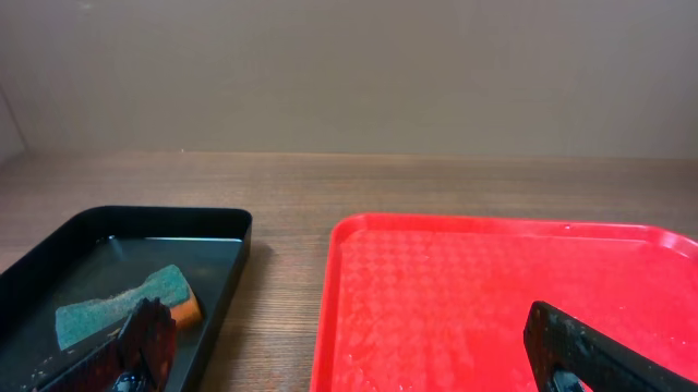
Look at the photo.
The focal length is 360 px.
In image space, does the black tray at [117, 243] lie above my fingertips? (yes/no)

Yes.

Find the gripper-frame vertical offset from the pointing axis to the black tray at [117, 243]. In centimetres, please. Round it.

Go 14 centimetres down.

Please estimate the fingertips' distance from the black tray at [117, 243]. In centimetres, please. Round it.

39 centimetres.

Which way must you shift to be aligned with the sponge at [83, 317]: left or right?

Left!

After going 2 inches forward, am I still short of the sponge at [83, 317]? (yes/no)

Yes

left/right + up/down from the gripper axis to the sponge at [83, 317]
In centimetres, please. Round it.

To line the gripper up with the sponge at [83, 317] in its own frame, it should move 20 centimetres left and 12 centimetres down.

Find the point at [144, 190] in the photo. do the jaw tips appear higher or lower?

In the photo, the jaw tips appear lower than the point at [144, 190].

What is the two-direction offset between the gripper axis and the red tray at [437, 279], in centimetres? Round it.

It's 9 centimetres right and 16 centimetres down in the gripper's frame.

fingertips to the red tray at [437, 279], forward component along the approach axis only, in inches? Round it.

8 inches from the fingertips.

